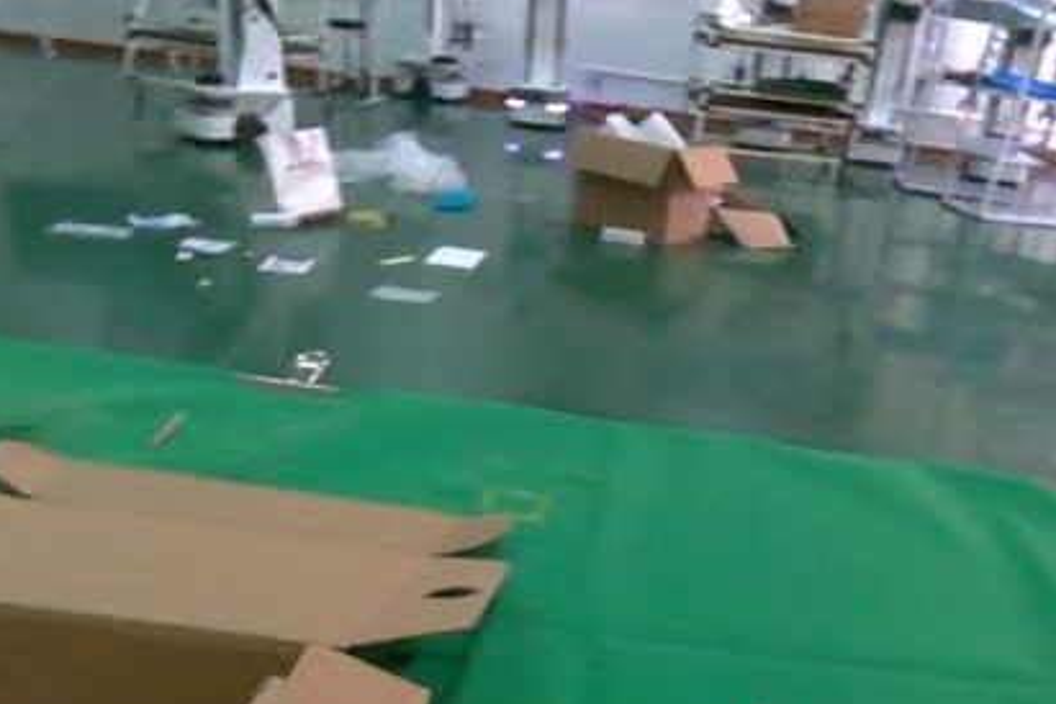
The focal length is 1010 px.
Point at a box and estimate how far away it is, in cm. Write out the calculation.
Pixel: (648, 188)
Opposite edges: (577, 179), (714, 201)
Size in the image = √((714 − 577)² + (201 − 179)²) = 139 px
Physical size ≈ 57.6 cm
Distance = focal length × physical size ÷ size in the image = 1010 × 57.6 ÷ 139 = 418.5 cm
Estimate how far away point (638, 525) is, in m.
0.623
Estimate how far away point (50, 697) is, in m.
0.402
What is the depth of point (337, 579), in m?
0.484
